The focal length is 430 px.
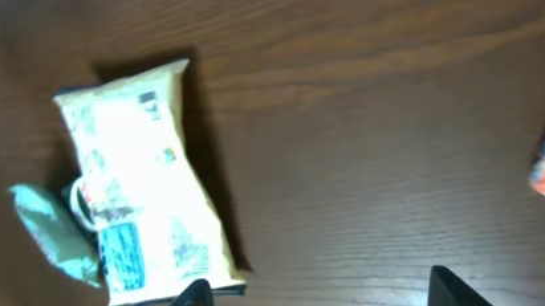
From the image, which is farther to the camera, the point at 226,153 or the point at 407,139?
the point at 226,153

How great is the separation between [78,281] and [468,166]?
16.94 inches

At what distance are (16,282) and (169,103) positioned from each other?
355mm

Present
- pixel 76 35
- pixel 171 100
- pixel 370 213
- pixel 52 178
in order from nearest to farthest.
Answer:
pixel 370 213 → pixel 171 100 → pixel 76 35 → pixel 52 178

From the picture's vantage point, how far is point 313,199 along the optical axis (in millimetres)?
356

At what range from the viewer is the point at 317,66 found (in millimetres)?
341

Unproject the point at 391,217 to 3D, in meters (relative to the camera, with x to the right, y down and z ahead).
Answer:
(0.093, 0.050, 0.328)

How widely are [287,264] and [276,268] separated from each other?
0.012 m

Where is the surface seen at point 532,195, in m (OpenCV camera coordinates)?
(0.179, 0.029, 0.281)

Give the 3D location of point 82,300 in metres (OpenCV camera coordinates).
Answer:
(-0.211, 0.165, 0.500)

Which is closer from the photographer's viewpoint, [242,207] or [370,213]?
[370,213]

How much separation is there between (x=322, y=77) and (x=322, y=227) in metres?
0.123

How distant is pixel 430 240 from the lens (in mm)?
316

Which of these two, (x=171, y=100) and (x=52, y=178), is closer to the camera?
(x=171, y=100)

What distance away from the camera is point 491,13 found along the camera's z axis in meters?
0.279

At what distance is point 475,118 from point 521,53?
0.171 feet

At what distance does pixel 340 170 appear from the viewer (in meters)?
0.343

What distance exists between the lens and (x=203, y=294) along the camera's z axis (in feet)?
0.289

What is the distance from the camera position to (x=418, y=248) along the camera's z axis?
0.321 meters

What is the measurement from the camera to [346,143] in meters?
0.338

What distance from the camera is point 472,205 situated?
300 millimetres

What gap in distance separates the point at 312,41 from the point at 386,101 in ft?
0.251

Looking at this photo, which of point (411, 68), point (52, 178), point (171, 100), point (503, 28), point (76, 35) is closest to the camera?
point (503, 28)
